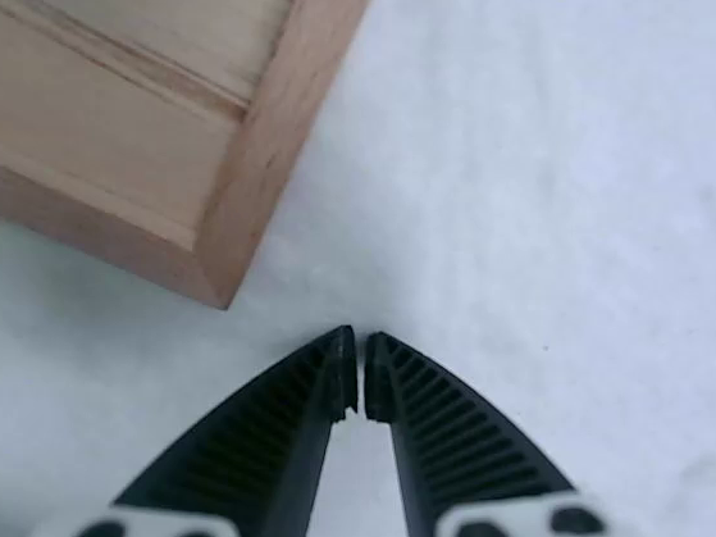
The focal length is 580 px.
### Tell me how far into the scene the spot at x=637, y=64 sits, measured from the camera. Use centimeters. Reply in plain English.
9.7 cm from the camera.

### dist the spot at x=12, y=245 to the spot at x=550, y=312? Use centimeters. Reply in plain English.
Close to 11.0 cm.

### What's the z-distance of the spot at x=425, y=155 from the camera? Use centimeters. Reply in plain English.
It's about 10.6 cm away.

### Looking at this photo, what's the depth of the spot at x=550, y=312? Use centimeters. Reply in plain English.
That's 11.8 cm.

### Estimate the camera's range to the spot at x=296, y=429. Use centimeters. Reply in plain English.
It's roughly 9.7 cm from the lens.

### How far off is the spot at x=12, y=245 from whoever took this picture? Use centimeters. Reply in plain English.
Depth: 12.0 cm.

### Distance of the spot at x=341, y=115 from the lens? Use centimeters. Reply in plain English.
10.4 cm, roughly.

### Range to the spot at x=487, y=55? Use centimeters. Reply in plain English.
It's 9.8 cm away.

